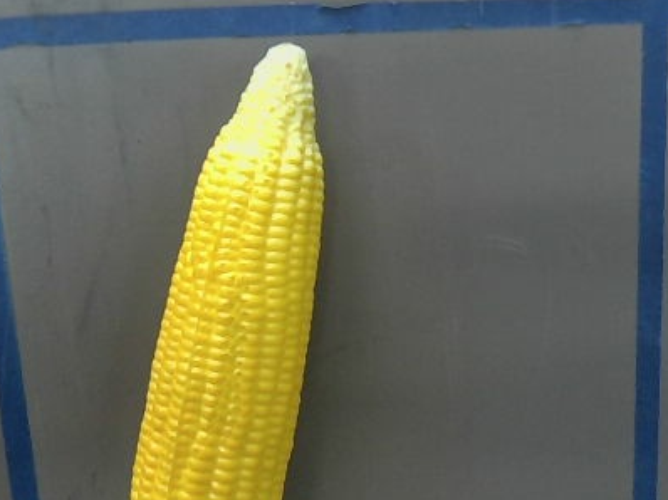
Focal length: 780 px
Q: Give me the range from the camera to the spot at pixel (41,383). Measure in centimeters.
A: 29.9 centimeters.
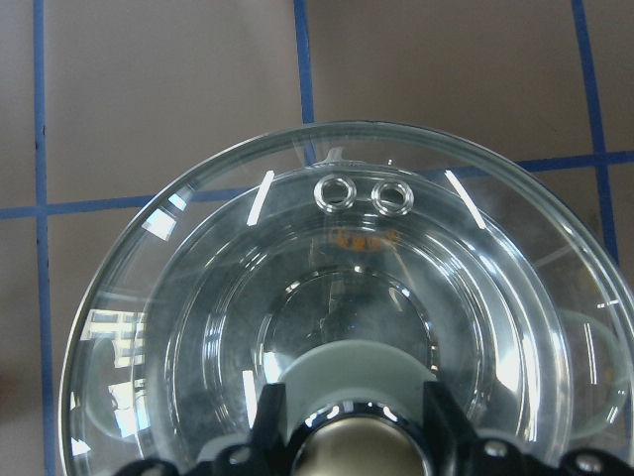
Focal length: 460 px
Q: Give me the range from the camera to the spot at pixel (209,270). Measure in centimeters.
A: 24.8 centimeters.
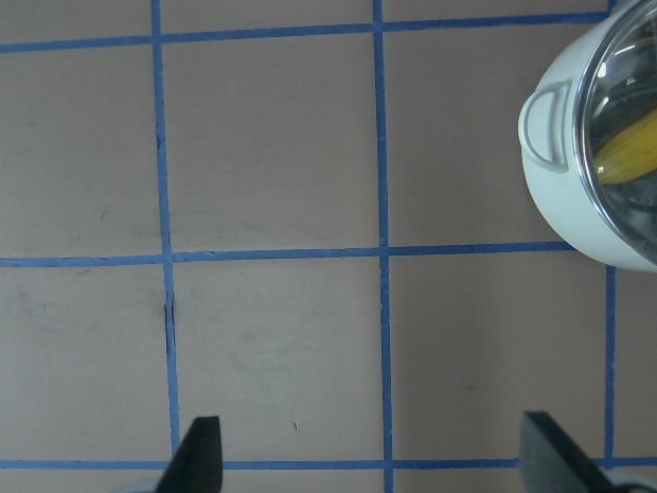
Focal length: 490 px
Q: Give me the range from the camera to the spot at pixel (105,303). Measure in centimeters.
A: 54.8 centimeters.
